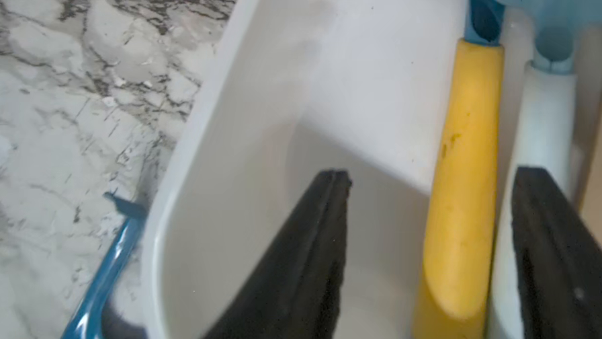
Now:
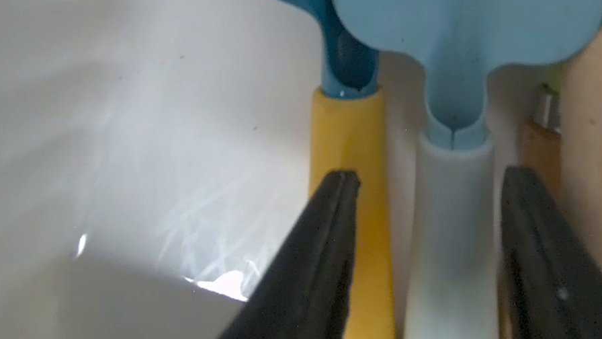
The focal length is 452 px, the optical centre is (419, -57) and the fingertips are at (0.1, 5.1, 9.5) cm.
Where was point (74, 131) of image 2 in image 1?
[310, 41]
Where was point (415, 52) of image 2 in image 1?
[529, 8]
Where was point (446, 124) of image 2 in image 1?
[546, 57]
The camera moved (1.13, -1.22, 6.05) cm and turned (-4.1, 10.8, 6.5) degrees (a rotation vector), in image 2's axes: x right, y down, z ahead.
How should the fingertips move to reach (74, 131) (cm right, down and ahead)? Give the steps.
In image 1: (310, 41)
Lens distortion: small
With the camera's turn undone = (310, 41) rotated by (4.1, -10.8, -6.5) degrees = (228, 30)
Disparity in x = 228 - 74 = 154 px
Pixels from centre = 228 - 419 = -191 px
Depth = (focal length · move right - pixels from centre · move ahead) / disparity = (452 · 1.13 - (-191) · 6.05) / 154 = (510.76 - (-1155.55)) / 154 = 1666.31 / 154 = 10.8 cm
Right of the camera ≈ -8.3 cm
Down from the camera ≈ 4.2 cm
Offset = (right, down, depth) - fingertips = (-8.3, 4.2, 10.8) - (0.1, 5.1, 9.5) = (-8.4, -0.9, 1.3) cm
If I closed now, would that point be between the fingertips? no
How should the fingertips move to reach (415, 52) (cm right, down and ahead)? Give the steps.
In image 1: (529, 8)
Lens distortion: small
With the camera's turn undone = (529, 8) rotated by (4.1, -10.8, -6.5) degrees = (446, -34)
Disparity in y = -34 - 52 = -86 px
Pixels from centre = -34 - (-57) = 23 px
Depth = (focal length · move down - pixels from centre · move ahead) / disparity = (452 · (-1.22) - 23 · 6.05) / (-86) = (-551.44 - 139.15) / (-86) = -690.59 / (-86) = 8.0 cm
Right of the camera = (x - centre x) · depth / focal length = (415 - 419) · 8.0 / 452 = -0.1 cm
Down from the camera = (y - centre y) · depth / focal length = (52 - (-57)) · 8.0 / 452 = 1.9 cm
Offset = (right, down, depth) - fingertips = (-0.1, 1.9, 8.0) - (0.1, 5.1, 9.5) = (-0.2, -3.2, -1.5) cm
If I closed now, would that point be between the fingertips? no
